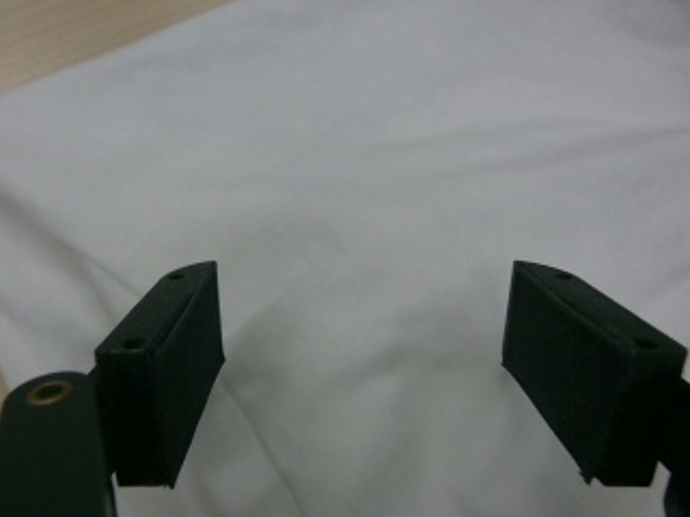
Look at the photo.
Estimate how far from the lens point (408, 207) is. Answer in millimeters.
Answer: ~151 millimetres
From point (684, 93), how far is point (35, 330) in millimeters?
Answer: ~248 millimetres
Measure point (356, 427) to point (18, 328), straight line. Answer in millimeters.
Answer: ~96 millimetres
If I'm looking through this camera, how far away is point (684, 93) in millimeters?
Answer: ~193 millimetres
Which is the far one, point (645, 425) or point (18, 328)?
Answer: point (18, 328)
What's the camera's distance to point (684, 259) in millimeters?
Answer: ~148 millimetres
